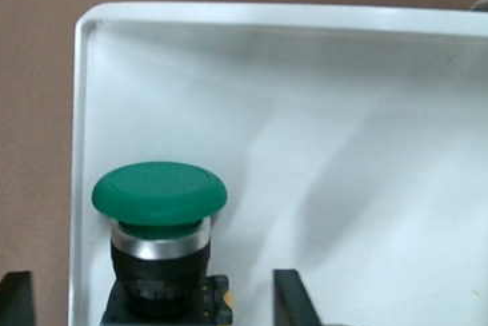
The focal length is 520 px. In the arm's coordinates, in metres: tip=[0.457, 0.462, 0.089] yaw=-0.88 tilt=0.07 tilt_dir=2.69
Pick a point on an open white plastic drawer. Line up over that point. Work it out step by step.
Open white plastic drawer: at (396, 58)
Spot straight below the gripper: (151, 287)
Error right in the picture ≈ 0.072 m
Error up in the picture ≈ 0.073 m
Picture right, in the arm's axes = (cos(yaw), sin(yaw)) = (cos(-0.88), sin(-0.88)) = (0.637, -0.771)
Picture up, in the arm's axes = (-sin(yaw), cos(yaw)) = (0.771, 0.637)
Move = error right * picture right + error up * picture up = 0.072 * (0.637, -0.771) + 0.073 * (0.771, 0.637) = (0.102, -0.009) m
Goal = tip + move = (0.457, 0.462) + (0.102, -0.009) = (0.559, 0.453) m
Distance to move = sqrt(0.102^2 + (-0.009)^2) = 0.102 m
Lined up before moving (within 0.02 m)? 0.102 >= 0.02, so no
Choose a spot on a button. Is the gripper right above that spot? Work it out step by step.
Button: at (156, 263)
Spot straight below the gripper: (151, 287)
Error right in the picture ≈ 0.005 m
Error up in the picture ≈ 0.022 m
Picture right, in the arm's axes = (cos(yaw), sin(yaw)) = (cos(-0.88), sin(-0.88)) = (0.637, -0.771)
Picture up, in the arm's axes = (-sin(yaw), cos(yaw)) = (0.771, 0.637)
Move = error right * picture right + error up * picture up = 0.005 * (0.637, -0.771) + 0.022 * (0.771, 0.637) = (0.020, 0.010) m
Goal = tip + move = (0.457, 0.462) + (0.020, 0.010) = (0.477, 0.472) m
Distance to move = sqrt(0.020^2 + 0.010^2) = 0.022 m
Lined up (within 0.02 m)? 0.022 >= 0.02, so no
